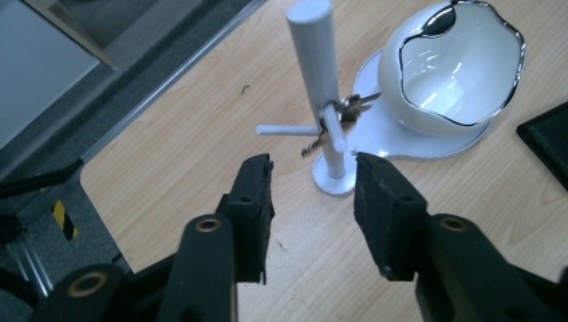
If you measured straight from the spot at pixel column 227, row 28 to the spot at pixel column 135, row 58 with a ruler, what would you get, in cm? 45.0 cm
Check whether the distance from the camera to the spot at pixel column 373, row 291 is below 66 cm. Yes
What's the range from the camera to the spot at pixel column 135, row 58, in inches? 52.6 in
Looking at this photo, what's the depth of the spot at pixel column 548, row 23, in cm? 36.9 cm
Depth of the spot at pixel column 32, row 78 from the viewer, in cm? 121.0 cm
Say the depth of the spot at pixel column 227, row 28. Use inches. 50.3 in
